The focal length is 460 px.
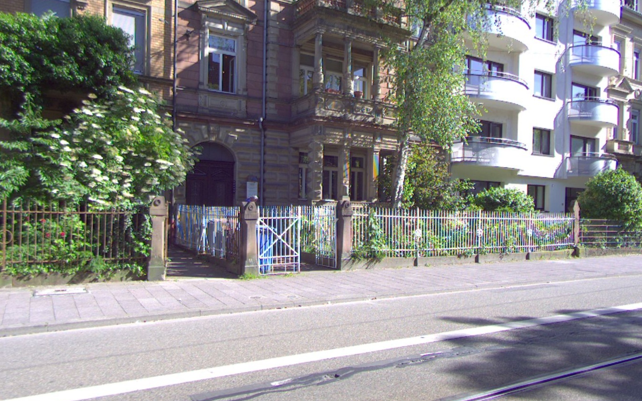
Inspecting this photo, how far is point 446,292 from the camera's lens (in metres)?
8.75

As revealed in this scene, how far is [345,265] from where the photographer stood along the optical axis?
11.1 meters

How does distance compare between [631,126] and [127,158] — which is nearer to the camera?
[127,158]

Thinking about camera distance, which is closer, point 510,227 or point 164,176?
point 164,176

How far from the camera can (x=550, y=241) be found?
16492 millimetres

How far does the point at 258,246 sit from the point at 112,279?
3.16 meters

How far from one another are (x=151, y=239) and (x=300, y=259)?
4.26 metres

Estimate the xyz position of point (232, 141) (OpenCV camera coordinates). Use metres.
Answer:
(-3.11, -1.99, 16.02)

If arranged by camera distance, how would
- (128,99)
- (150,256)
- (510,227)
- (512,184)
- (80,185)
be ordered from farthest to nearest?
1. (512,184)
2. (510,227)
3. (128,99)
4. (80,185)
5. (150,256)

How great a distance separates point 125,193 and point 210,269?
8.49 feet

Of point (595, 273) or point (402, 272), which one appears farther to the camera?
point (595, 273)

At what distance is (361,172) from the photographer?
19363mm

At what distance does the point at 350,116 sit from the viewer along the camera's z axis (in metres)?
16.3

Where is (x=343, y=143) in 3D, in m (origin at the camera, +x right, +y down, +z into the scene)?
(0.76, -1.91, 16.45)

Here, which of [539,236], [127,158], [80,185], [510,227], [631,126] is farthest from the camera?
[631,126]

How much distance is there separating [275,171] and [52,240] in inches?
358

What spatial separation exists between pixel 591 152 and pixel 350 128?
16553 millimetres

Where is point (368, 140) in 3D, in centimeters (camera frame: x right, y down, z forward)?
(166, -210, 1700)

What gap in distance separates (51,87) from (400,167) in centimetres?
1097

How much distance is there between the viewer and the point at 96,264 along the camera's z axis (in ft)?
27.0

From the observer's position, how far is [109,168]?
10.2 metres

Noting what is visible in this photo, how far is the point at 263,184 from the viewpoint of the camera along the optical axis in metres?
16.6

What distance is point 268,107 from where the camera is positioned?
1667 cm
